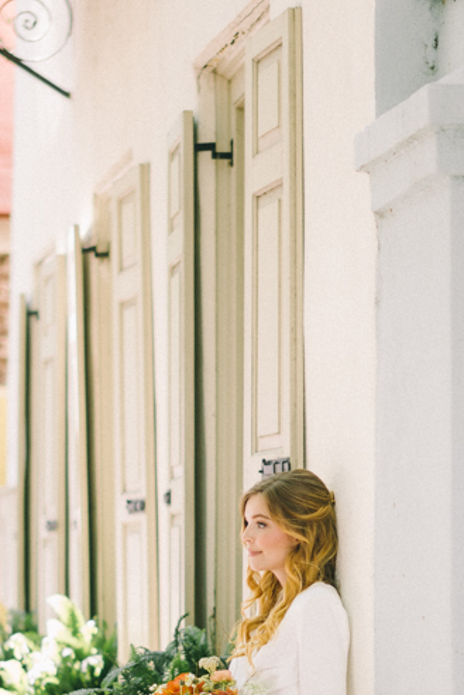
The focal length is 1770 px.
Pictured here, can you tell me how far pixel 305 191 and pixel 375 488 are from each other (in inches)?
47.2

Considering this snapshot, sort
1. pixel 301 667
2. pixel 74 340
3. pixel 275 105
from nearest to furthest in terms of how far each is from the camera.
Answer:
pixel 301 667, pixel 275 105, pixel 74 340

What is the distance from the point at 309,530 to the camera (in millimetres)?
5034

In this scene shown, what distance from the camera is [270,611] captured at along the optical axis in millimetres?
5180

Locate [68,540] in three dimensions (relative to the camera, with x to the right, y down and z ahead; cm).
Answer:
(-92, 108, 986)

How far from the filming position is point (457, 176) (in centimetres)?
449

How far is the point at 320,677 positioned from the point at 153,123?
11.9 feet

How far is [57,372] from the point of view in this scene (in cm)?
1015

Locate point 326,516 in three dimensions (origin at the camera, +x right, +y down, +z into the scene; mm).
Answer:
(272, 486, 5068)

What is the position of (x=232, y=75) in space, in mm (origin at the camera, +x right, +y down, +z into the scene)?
(0, -1062, 7031)

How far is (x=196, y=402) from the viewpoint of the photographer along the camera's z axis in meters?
6.96

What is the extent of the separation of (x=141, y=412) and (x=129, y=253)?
804mm

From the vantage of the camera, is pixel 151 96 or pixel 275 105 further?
pixel 151 96

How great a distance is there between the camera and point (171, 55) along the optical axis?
24.9ft

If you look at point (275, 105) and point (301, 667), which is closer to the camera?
point (301, 667)

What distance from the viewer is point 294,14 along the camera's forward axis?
5623mm

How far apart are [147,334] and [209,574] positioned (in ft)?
4.48

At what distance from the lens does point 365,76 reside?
4.98 m

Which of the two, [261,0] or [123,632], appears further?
[123,632]

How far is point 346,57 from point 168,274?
94.8 inches

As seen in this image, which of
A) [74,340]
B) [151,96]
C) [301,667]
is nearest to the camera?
[301,667]

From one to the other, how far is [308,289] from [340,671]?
1.24m

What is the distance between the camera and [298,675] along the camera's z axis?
4.91m
